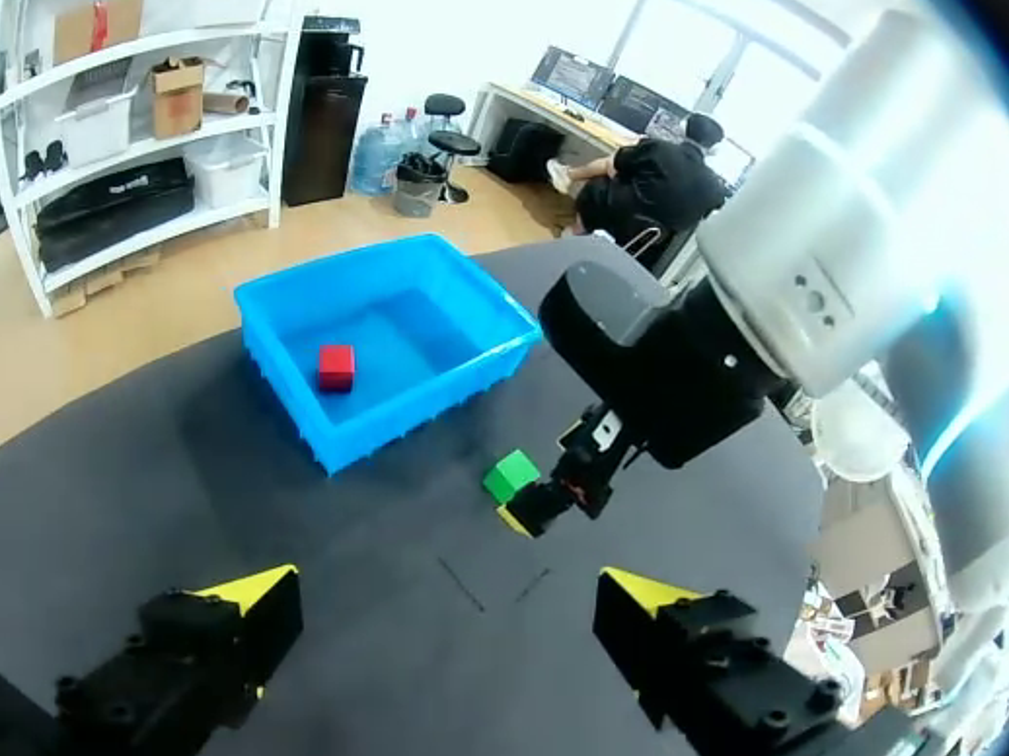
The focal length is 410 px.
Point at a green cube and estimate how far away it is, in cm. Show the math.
Location: (511, 474)
Edge pixels: (489, 491), (531, 460)
Apparent span = √((531 − 489)² + (491 − 460)²) = 52 px
True span ≈ 4.3 cm
Depth = focal length × true span / apparent span = 410 × 4.3 / 52 = 33.9 cm
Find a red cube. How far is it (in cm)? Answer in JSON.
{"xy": [334, 365], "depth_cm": 32.4}
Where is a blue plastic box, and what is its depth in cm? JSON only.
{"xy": [392, 404], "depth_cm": 27.3}
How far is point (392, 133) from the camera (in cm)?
171.5
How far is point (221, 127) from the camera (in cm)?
101.1
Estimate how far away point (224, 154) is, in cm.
123.4
